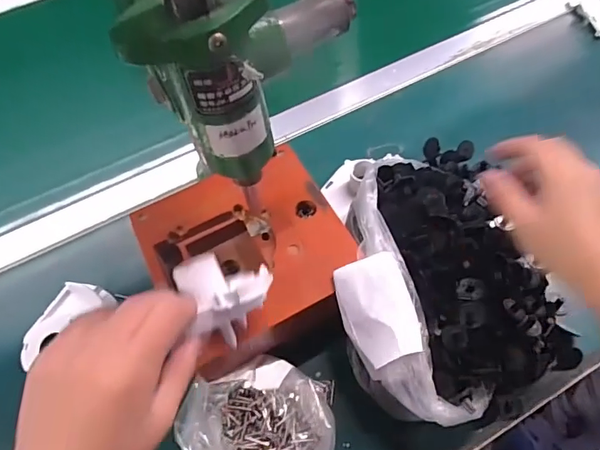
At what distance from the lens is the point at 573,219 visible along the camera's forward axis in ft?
0.926

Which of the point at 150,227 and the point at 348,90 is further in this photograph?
the point at 348,90

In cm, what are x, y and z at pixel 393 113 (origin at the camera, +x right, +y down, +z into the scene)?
(15.0, -17.8, 73.6)

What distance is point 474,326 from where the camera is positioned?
0.344 meters

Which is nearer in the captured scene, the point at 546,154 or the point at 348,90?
the point at 546,154

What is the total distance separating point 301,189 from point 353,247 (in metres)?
0.071

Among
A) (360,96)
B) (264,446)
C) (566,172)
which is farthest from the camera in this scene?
(360,96)

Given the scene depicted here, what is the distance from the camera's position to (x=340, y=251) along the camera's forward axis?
35.7 cm

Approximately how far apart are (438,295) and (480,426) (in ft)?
0.346

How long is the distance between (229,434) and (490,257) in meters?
0.249

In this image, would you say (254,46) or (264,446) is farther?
(264,446)

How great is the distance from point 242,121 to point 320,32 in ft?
0.242

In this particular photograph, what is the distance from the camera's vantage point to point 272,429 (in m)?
0.357

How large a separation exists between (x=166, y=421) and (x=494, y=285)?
0.260 metres

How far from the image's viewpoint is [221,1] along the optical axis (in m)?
0.214

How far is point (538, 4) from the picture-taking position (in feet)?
1.976

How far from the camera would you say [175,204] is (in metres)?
0.407

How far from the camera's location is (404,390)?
1.009ft

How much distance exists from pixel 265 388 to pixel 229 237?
0.430ft

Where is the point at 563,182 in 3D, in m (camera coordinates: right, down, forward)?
(0.168, -0.027, 0.285)

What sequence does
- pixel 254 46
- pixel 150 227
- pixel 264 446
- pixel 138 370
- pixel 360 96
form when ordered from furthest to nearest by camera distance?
pixel 360 96
pixel 150 227
pixel 264 446
pixel 254 46
pixel 138 370

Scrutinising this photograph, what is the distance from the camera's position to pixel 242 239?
410 millimetres

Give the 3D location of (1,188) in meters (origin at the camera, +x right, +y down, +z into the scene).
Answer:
(-0.516, -0.064, 0.843)
